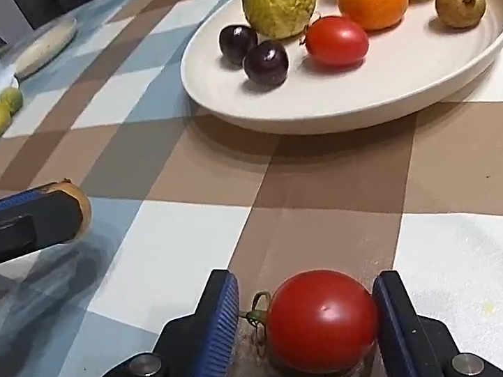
Sorting items by how far they are from the camera, closest first, does the smaller tomato seen at (336, 42) come after the red tomato seen at (320, 325)?
Yes

Would a camera move just long enough to touch the smaller tomato seen at (336, 42) be too short to touch the red tomato seen at (320, 325)?
No

Calling sorted(objects, key=lambda o: o.y) on pixel coordinates with y pointing down, which is last, the smaller tomato seen at (336, 42) or the red tomato seen at (320, 325)?
The red tomato

